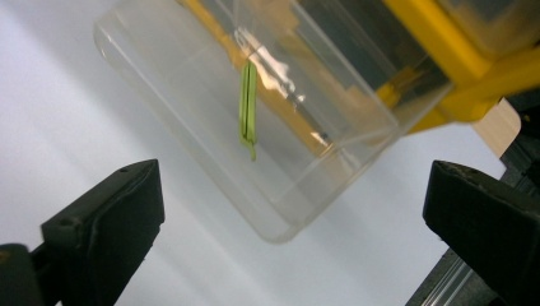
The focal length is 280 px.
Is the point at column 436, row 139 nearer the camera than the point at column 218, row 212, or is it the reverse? point at column 218, row 212
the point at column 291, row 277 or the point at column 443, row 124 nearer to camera point at column 443, row 124
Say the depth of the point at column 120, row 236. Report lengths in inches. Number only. 2.7
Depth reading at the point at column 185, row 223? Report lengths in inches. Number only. 11.3
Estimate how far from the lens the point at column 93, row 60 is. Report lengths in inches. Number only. 11.5
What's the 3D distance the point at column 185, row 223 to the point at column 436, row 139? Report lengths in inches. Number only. 12.6
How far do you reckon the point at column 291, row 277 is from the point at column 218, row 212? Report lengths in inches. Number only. 4.2
